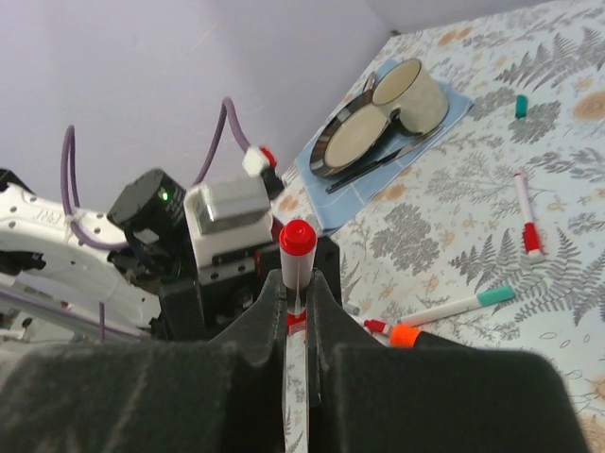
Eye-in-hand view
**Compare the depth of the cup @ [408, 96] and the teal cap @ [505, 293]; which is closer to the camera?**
Pretty sure it's the teal cap.

